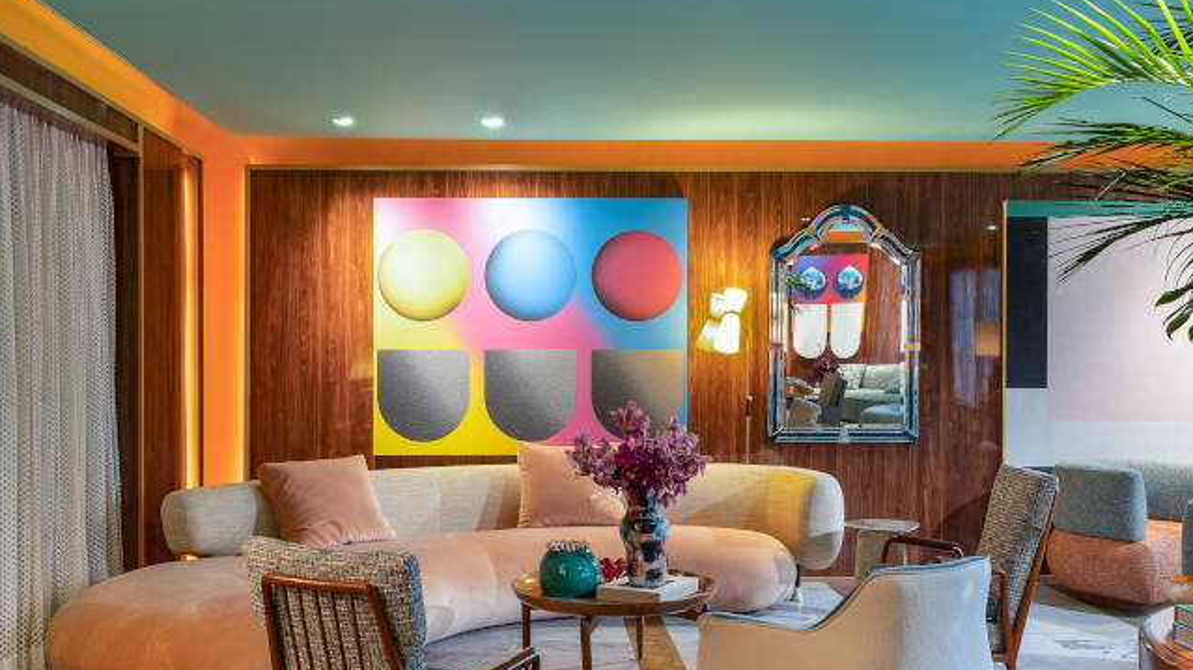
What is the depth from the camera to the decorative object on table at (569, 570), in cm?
370.5
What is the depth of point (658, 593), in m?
3.658
